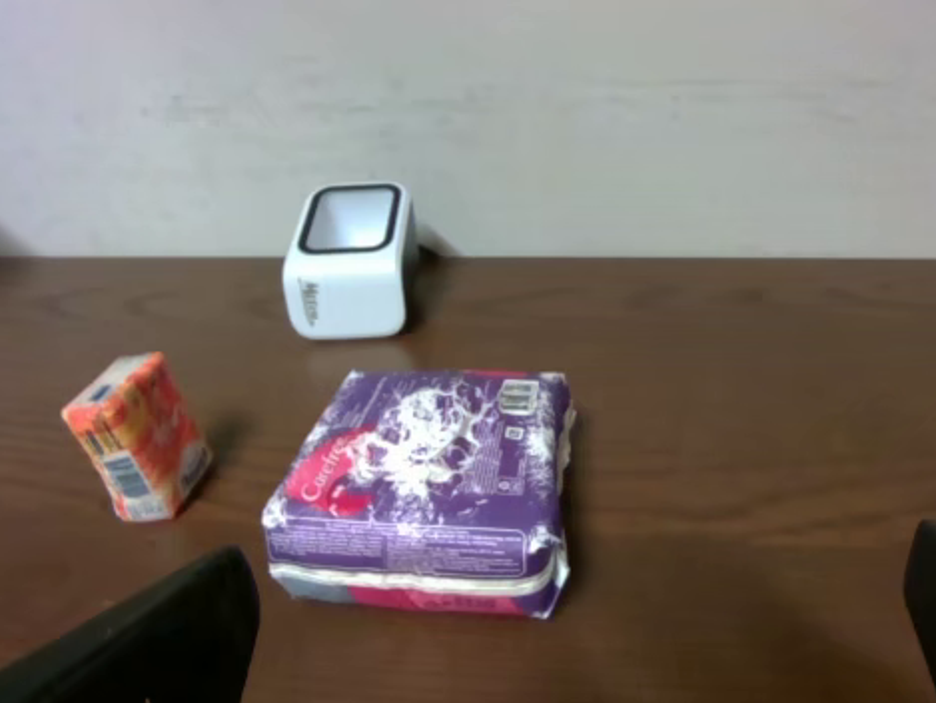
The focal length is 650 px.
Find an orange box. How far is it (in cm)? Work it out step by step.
Location: (128, 420)
Opposite edges: (103, 371), (181, 508)
Size in pixels = √((181 − 103)² + (508 − 371)²) = 158 px
Physical size ≈ 8.0 cm
Distance from the camera = focal length × physical size ÷ size in pixels = 650 × 8.0 ÷ 158 = 32.9 cm
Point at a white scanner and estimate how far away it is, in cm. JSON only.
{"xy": [352, 252], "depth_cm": 46.5}
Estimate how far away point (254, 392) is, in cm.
43.5
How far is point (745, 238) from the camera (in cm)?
58.3
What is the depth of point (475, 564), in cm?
25.3
